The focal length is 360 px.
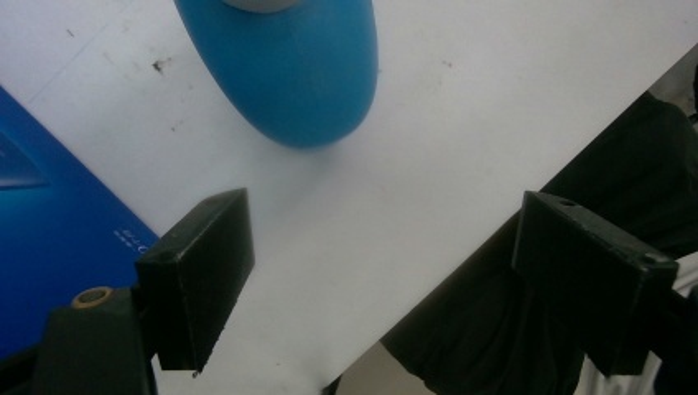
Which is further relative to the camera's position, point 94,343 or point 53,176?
point 53,176

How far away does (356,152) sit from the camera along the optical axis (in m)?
0.263

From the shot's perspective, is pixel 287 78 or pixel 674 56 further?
pixel 674 56

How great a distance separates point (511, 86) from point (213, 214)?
0.826ft

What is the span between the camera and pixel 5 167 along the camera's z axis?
182 millimetres

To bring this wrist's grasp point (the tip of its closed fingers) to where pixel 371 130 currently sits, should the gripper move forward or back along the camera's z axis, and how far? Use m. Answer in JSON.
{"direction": "forward", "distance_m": 0.148}

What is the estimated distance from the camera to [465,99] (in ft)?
0.868

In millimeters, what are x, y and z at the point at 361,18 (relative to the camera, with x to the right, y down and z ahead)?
(3, -48, 95)

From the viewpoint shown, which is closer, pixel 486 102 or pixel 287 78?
pixel 287 78

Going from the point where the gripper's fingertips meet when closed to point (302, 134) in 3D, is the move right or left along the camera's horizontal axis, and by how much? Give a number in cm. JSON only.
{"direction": "left", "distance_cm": 2.4}

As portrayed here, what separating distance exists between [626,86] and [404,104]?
176 mm

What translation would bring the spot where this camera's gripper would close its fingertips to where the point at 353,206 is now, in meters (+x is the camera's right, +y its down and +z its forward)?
(-0.007, -0.001, 0.155)

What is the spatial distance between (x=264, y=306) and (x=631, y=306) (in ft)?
0.809

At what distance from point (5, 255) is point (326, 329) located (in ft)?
0.650

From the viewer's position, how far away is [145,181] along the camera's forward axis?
252mm

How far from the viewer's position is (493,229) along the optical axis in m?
0.281

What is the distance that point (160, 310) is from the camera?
0.071 m

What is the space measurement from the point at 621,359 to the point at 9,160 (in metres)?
0.267

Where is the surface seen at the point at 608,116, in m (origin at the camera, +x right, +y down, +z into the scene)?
(0.202, -0.064, 0.276)

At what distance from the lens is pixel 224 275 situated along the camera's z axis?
90 millimetres

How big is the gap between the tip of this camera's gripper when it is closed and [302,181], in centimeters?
15.6

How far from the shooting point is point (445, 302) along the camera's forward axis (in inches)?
15.27

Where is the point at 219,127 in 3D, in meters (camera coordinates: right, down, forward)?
(-0.091, -0.050, 0.252)

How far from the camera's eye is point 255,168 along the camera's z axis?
0.258 m

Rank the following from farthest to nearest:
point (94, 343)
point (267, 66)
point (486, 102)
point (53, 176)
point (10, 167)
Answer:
point (486, 102) > point (53, 176) > point (10, 167) > point (267, 66) > point (94, 343)

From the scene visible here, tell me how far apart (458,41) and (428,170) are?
9.5 centimetres

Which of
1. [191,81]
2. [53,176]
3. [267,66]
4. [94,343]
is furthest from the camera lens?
[191,81]
